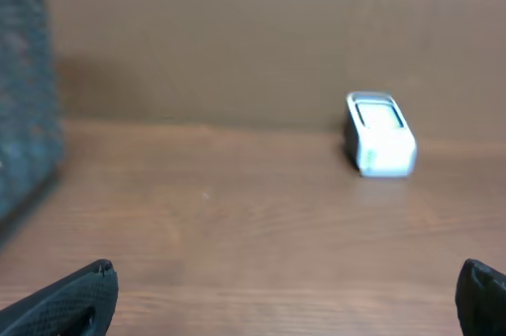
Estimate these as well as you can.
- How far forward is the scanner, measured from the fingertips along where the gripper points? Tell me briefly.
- Roughly 38.9 cm ahead of the tips.
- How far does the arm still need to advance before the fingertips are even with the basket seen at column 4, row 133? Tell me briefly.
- Approximately 19.8 cm.
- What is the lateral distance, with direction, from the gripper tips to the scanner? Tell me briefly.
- Looks like 15.0 cm right.
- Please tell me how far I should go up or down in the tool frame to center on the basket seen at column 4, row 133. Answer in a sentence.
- The gripper should go 3.0 cm down.
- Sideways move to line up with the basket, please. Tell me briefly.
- 24.9 cm left.
